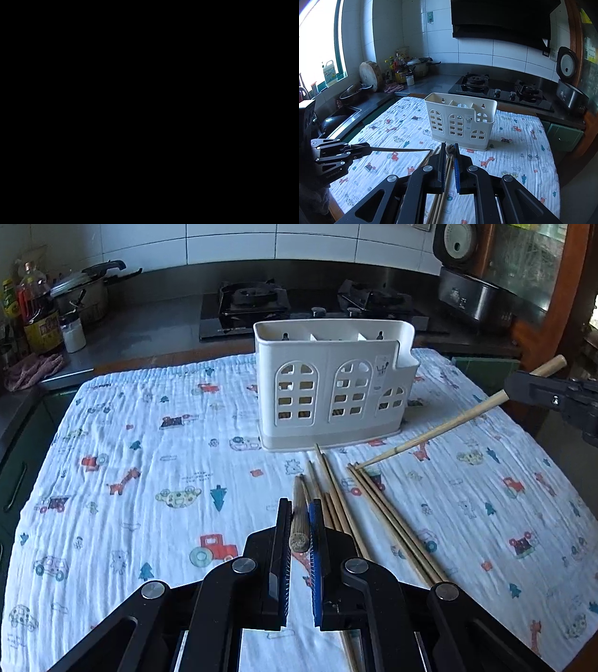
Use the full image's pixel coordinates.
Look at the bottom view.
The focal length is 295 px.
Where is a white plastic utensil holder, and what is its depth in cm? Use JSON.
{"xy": [336, 386], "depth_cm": 31.0}
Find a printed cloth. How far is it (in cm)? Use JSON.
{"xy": [146, 488], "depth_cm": 29.6}
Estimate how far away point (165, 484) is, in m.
0.303
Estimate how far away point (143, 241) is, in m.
0.767
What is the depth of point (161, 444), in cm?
35.5
